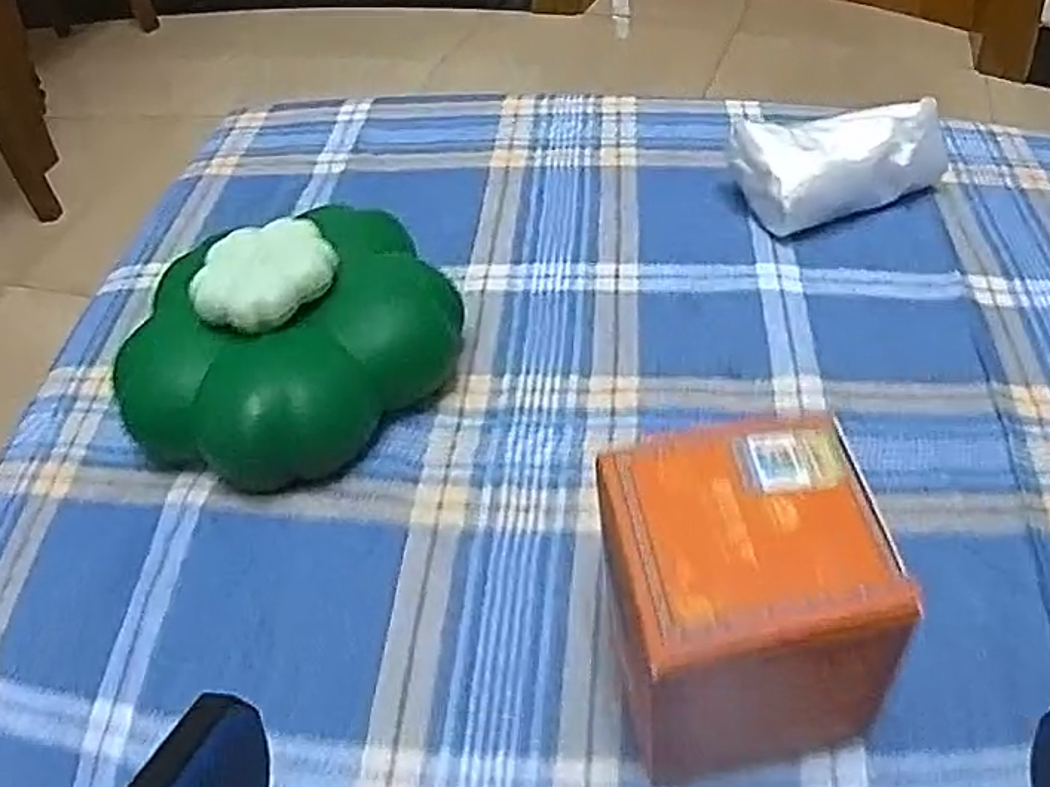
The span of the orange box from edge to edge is 4.5 centimeters.
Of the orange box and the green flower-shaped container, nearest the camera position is the orange box.
